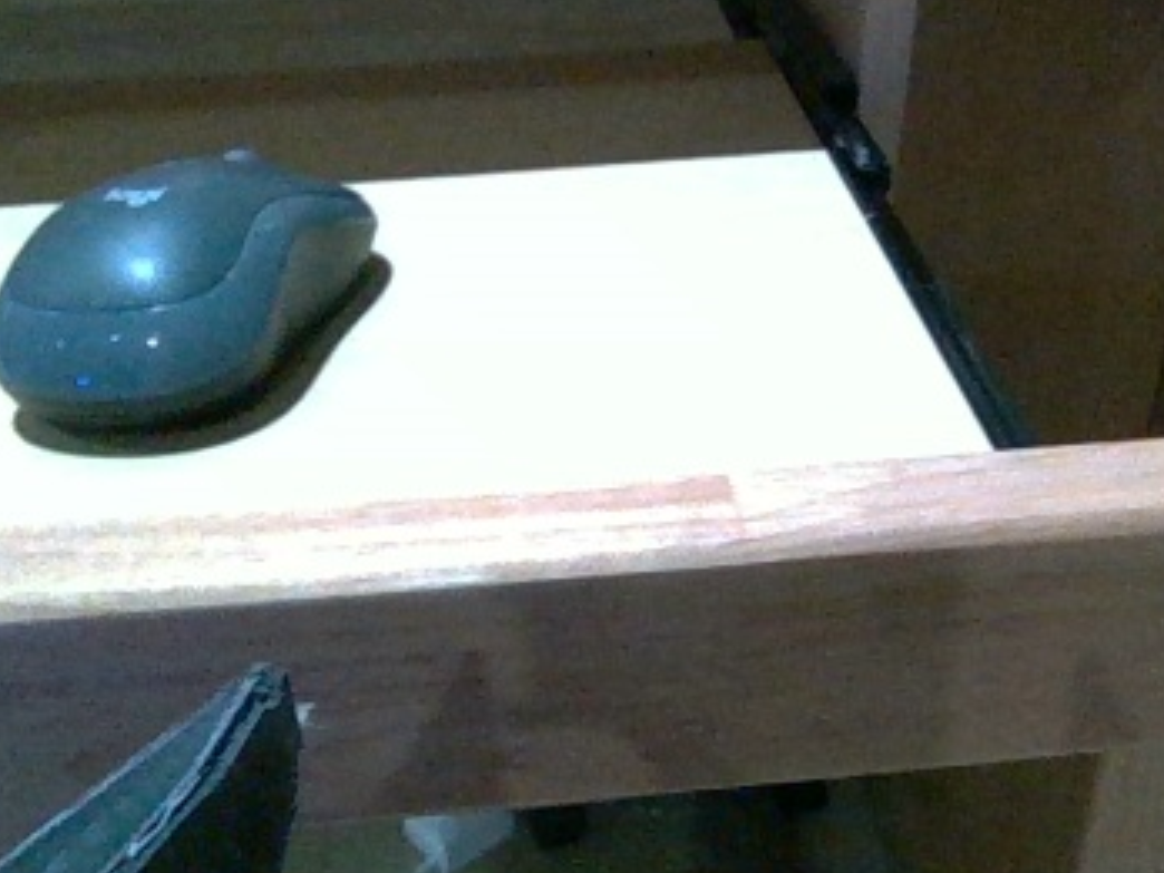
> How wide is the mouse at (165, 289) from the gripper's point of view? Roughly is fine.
7 centimeters
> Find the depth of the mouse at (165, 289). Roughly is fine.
24 centimeters
